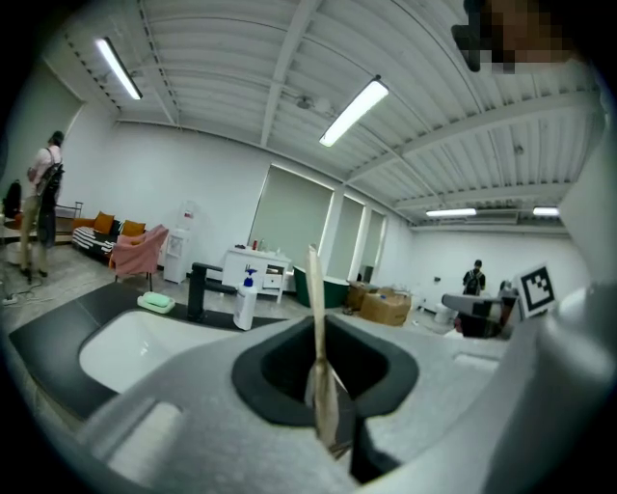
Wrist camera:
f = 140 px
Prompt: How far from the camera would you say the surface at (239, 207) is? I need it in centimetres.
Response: 239.2 cm.

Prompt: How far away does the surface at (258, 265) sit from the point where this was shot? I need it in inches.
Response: 82.6 in.

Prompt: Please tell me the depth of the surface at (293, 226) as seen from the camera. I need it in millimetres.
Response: 2877 mm.

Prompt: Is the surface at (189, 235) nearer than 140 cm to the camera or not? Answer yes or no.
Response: No.

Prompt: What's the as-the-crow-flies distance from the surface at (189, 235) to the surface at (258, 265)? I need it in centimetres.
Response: 122.2 cm.

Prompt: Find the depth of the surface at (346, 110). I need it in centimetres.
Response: 115.9 cm.

